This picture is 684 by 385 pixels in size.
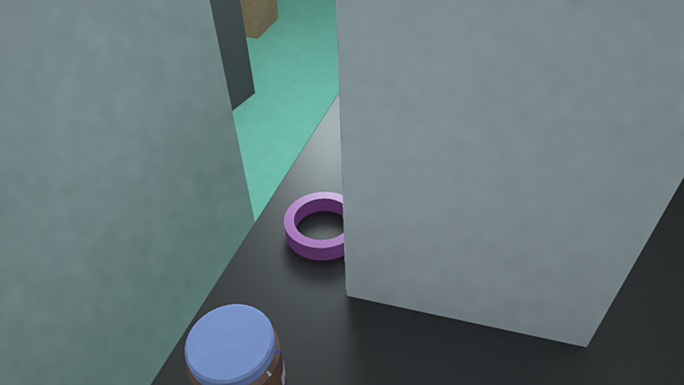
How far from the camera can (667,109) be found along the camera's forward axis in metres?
0.355

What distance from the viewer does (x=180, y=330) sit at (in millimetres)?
1225

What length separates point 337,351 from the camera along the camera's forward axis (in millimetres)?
557

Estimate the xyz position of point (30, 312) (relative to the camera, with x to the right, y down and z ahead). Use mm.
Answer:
(-475, 182, 780)

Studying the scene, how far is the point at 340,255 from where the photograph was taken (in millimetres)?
652

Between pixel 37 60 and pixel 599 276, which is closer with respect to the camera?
pixel 599 276

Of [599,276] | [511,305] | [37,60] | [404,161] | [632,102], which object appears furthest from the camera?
[37,60]

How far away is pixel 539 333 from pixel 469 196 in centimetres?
20.9

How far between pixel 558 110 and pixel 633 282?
1.136 ft

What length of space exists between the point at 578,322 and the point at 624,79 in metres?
0.283

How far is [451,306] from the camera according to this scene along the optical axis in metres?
0.569

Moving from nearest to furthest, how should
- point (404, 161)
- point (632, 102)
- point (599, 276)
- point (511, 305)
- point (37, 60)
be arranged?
point (632, 102) → point (404, 161) → point (599, 276) → point (511, 305) → point (37, 60)

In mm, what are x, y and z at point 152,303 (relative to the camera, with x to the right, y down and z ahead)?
(-403, 236, 1088)

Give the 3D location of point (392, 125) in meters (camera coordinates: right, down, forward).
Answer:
(0.042, -0.056, 0.427)

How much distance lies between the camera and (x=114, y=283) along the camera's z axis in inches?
37.59

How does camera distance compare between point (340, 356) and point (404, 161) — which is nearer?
point (404, 161)

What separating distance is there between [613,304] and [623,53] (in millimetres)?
359

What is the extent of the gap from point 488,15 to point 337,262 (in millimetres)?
381

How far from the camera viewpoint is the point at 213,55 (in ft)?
3.648

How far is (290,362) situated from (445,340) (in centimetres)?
17.1

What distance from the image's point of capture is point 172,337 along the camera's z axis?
3.929 ft

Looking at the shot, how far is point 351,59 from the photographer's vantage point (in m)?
0.396

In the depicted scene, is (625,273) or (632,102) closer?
(632,102)
